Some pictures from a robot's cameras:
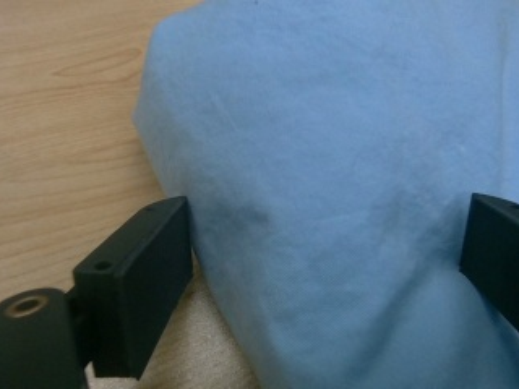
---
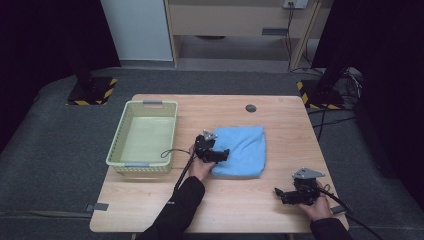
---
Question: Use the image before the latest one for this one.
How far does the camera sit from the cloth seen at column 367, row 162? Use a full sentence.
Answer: The distance between the lens and the cloth seen at column 367, row 162 is 83 mm.

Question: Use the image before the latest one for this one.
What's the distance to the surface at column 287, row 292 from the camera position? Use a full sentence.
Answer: The range from the camera to the surface at column 287, row 292 is 73 mm.

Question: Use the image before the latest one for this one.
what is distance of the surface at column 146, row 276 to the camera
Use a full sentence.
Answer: The surface at column 146, row 276 is at a depth of 69 mm.

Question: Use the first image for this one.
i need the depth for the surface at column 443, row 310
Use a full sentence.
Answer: The surface at column 443, row 310 is at a depth of 80 mm.

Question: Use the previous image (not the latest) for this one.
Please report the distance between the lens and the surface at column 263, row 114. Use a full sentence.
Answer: The distance from the camera to the surface at column 263, row 114 is 82 mm.

